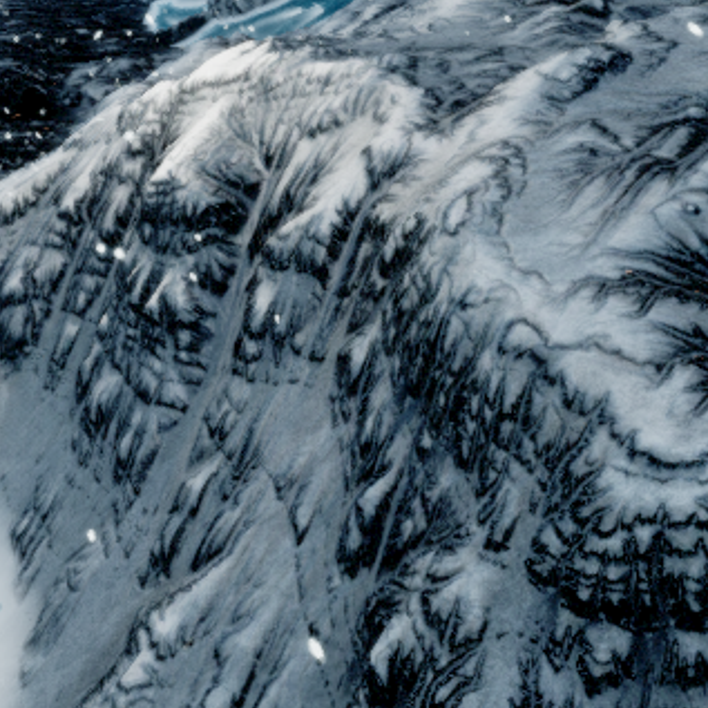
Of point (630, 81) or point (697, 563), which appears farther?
point (630, 81)

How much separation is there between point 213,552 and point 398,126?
8.31 feet

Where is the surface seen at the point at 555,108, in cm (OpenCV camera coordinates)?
(105, -128, 352)

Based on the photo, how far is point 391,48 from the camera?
5.67m

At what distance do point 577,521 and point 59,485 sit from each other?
4.29m

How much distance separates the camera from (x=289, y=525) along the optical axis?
350 cm

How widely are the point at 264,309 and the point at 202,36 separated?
10.2 metres

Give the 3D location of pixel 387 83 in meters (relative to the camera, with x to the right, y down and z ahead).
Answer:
(0.22, -1.78, 4.48)

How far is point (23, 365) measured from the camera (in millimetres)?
6519

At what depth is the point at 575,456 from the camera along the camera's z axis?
222cm

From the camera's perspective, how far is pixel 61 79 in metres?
10.6

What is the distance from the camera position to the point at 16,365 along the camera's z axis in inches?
259

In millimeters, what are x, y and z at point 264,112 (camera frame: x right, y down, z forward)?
(-650, -1787, 5135)

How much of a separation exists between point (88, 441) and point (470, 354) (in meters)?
3.52

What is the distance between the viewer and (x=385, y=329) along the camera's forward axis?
3.28 metres

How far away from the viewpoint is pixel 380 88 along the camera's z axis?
4.48 meters

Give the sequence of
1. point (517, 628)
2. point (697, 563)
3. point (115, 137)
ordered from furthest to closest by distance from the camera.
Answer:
point (115, 137)
point (517, 628)
point (697, 563)

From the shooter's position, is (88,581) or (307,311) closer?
(307,311)

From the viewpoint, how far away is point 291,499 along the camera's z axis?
359cm

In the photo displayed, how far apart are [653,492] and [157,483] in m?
3.27

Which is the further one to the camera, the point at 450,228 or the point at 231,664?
the point at 231,664

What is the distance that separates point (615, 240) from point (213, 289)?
9.38ft

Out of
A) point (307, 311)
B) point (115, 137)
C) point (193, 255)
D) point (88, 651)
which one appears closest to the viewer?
point (307, 311)
